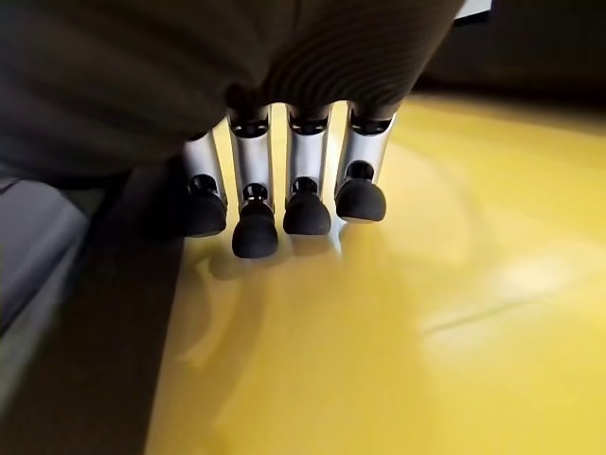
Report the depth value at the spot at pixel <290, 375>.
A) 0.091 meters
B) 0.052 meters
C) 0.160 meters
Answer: A) 0.091 meters
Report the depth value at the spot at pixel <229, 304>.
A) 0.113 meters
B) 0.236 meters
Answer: A) 0.113 meters
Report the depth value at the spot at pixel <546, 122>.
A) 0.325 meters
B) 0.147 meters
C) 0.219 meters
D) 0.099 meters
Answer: B) 0.147 meters
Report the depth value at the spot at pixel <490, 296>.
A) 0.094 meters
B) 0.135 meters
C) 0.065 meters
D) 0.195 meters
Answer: A) 0.094 meters
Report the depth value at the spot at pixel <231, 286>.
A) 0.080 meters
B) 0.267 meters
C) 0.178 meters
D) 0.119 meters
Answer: D) 0.119 meters
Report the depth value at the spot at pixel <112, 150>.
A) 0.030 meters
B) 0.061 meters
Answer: B) 0.061 meters
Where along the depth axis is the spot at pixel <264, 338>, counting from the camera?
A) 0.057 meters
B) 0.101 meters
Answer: B) 0.101 meters
